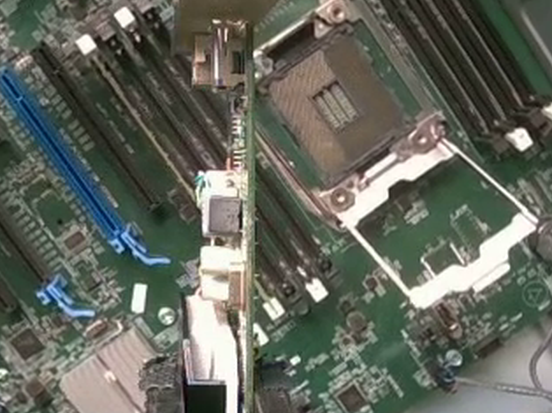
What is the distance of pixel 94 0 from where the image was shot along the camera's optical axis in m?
0.303

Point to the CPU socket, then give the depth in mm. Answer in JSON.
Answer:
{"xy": [347, 106], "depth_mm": 327}

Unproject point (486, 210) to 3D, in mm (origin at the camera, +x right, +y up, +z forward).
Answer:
(99, -1, 348)

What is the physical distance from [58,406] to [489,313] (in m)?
0.212

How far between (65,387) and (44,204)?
86 mm

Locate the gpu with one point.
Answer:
[222, 264]

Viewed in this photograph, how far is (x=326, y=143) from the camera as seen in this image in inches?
12.88

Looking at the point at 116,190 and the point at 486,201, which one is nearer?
the point at 116,190

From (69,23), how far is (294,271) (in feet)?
0.507

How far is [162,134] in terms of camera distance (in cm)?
31.3

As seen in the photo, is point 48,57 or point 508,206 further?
point 508,206

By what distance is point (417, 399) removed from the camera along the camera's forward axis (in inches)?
13.88

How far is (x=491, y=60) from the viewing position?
1.102 feet

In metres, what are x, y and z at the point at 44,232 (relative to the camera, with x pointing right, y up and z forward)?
(-0.107, -0.012, 0.311)

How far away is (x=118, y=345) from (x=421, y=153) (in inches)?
6.52

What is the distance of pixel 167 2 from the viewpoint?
12.20 inches

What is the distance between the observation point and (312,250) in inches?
13.03

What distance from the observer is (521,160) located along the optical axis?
348 mm

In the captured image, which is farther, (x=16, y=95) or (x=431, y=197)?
(x=431, y=197)
